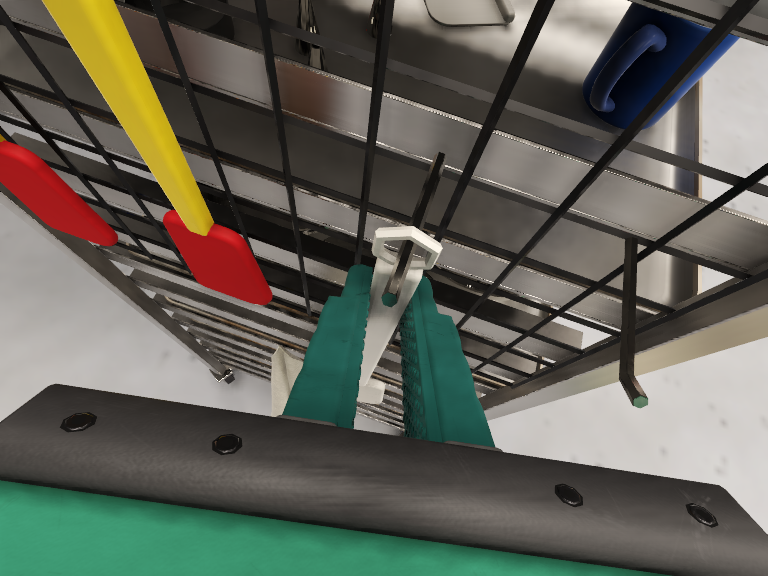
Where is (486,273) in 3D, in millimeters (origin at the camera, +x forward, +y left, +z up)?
(291, -72, 10)

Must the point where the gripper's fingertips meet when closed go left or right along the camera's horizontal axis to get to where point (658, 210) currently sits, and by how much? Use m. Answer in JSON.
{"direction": "right", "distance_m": 0.127}

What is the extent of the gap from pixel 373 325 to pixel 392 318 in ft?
0.058

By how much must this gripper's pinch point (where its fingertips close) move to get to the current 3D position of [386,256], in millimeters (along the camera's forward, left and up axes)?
(-61, 0, 13)

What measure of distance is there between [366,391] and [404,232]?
269 millimetres

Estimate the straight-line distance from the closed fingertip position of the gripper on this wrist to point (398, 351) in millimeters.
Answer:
374

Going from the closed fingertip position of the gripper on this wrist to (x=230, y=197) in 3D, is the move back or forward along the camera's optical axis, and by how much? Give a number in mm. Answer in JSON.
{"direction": "forward", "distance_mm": 36}

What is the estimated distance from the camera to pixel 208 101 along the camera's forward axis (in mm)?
333

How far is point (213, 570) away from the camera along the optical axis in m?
0.049

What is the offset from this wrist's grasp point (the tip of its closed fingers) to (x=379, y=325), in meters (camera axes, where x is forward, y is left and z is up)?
(-0.005, 0.004, -0.016)

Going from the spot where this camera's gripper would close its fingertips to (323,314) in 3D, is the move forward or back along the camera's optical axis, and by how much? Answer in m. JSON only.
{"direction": "back", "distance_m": 0.064}

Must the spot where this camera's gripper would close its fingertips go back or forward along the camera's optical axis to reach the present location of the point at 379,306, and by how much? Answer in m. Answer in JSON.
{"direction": "back", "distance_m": 0.028}

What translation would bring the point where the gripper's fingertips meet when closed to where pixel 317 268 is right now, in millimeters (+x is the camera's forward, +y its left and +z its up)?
(170, 62, 20)

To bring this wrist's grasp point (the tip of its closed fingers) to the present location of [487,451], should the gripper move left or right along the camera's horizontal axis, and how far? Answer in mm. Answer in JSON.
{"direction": "right", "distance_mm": 18}

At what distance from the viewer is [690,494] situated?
7.7 centimetres

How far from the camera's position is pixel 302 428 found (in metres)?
0.075

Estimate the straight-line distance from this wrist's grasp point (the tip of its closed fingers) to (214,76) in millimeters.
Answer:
140

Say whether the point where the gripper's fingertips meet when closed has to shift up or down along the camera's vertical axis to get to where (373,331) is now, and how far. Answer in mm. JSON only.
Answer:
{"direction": "down", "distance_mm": 20}

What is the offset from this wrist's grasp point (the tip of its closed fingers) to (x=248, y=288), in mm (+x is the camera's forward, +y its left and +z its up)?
(58, 88, 2)
